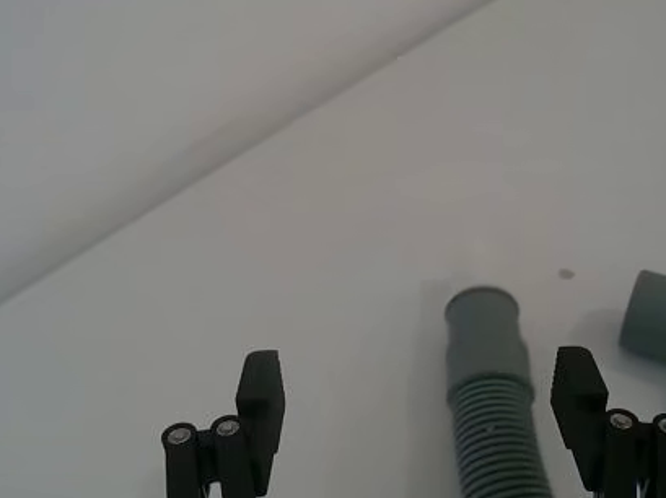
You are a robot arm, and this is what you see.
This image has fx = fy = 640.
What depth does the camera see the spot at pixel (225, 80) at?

Roughly 34.3 centimeters.

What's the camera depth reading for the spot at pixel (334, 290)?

The camera is 22.8 centimeters from the spot at pixel (334, 290).

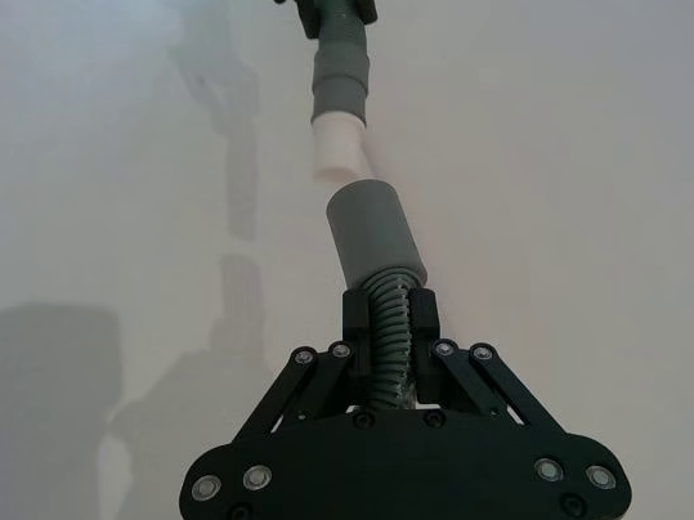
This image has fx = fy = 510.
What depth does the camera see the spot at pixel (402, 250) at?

Roughly 16.7 centimeters.

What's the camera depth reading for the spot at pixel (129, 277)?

The camera is 27.2 centimeters from the spot at pixel (129, 277).

